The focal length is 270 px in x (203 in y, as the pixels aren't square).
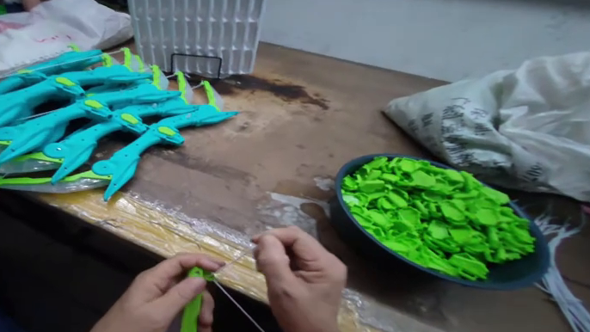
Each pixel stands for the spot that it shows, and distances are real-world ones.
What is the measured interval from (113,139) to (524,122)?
0.833 metres

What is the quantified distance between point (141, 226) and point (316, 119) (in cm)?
58.4

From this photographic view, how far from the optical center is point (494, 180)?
0.748 meters

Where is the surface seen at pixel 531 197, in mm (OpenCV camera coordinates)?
(464, 89, 772)

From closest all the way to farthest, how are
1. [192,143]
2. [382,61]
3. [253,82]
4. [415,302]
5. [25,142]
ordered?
[25,142], [415,302], [192,143], [253,82], [382,61]

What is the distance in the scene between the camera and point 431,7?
73.30 inches

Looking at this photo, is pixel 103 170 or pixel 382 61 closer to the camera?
pixel 103 170

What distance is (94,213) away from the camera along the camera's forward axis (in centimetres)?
36.7

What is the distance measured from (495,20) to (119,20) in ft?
6.491

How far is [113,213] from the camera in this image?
38.0cm

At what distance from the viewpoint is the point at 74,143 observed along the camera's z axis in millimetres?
387

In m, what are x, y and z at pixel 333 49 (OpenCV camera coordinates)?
(0.235, -1.061, 2.111)

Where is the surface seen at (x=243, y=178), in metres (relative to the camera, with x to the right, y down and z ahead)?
(-0.101, 0.033, 0.542)

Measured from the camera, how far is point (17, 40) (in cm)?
60.1

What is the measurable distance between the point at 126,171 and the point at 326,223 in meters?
0.378

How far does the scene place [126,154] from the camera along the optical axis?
44.4 cm

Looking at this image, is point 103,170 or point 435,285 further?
point 435,285

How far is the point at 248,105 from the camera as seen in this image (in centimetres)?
75.9

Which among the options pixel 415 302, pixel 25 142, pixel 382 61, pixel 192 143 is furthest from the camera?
pixel 382 61

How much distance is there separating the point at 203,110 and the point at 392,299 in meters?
0.581

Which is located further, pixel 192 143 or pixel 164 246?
pixel 192 143

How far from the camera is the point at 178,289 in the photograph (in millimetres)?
232

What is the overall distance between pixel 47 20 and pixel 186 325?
1.211 metres
